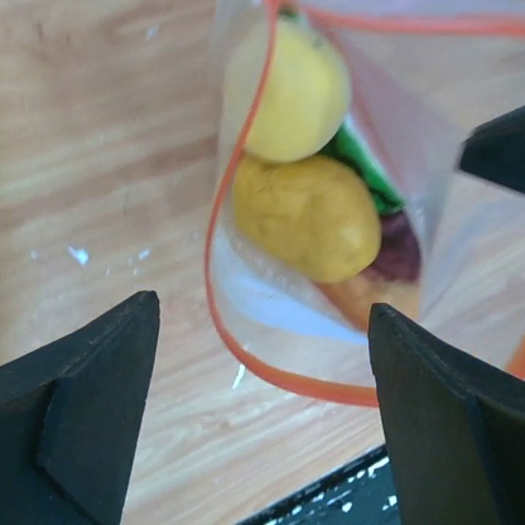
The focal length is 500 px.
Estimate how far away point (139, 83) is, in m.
0.334
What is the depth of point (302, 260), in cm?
24.4
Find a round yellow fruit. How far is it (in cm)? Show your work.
Pixel: (308, 212)
Opposite edges: (234, 219), (379, 219)
Span in pixels = 379 − 234 = 145 px
Actual span ≈ 7.4 cm
Depth = focal length × actual span / span in pixels = 500 × 7.4 / 145 = 25.5 cm
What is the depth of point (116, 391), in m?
0.110
